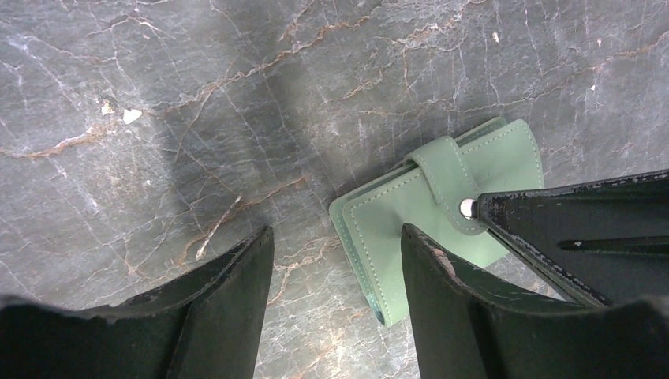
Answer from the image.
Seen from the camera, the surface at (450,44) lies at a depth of 156 mm.
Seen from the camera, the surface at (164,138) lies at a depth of 126 mm.
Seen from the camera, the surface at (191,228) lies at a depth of 140 mm.
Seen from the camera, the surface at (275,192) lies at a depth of 148 mm.
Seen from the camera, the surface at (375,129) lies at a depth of 155 mm.
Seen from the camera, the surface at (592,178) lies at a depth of 220 mm.
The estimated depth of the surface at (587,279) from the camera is 118 mm.
